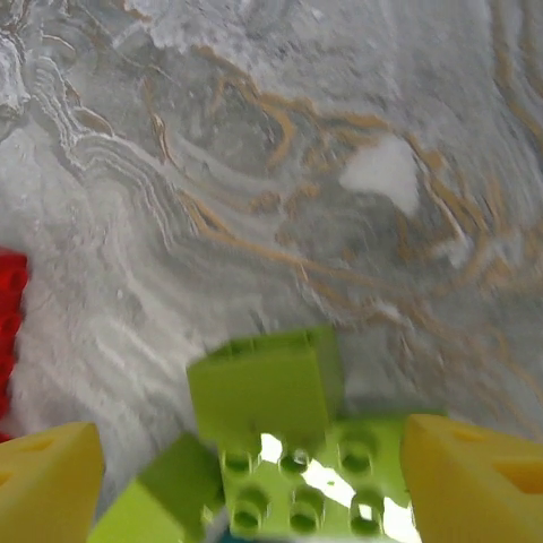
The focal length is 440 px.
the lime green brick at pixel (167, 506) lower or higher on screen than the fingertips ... lower
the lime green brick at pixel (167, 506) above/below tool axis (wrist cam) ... down by 29 millimetres
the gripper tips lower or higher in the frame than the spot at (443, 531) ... higher
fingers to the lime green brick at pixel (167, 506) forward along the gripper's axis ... 6 millimetres
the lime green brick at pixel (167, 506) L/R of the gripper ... left
